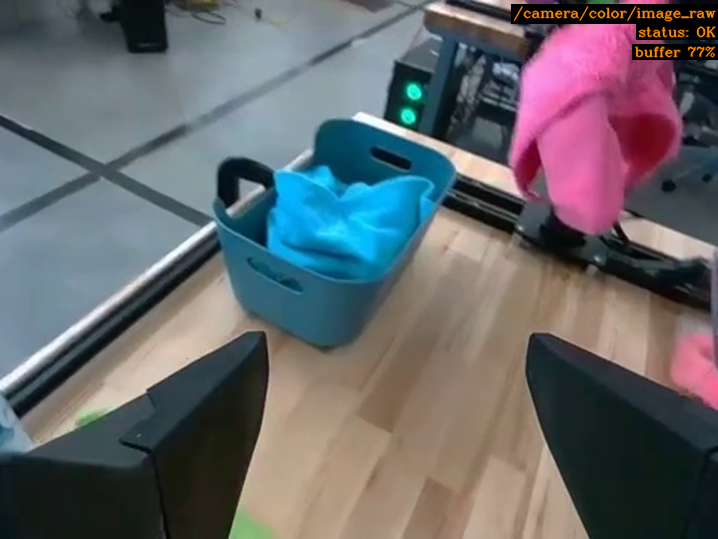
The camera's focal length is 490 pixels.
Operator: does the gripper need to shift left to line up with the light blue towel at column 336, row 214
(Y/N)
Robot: Y.
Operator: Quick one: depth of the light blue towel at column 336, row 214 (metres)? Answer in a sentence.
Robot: The distance from the camera to the light blue towel at column 336, row 214 is 0.536 m.
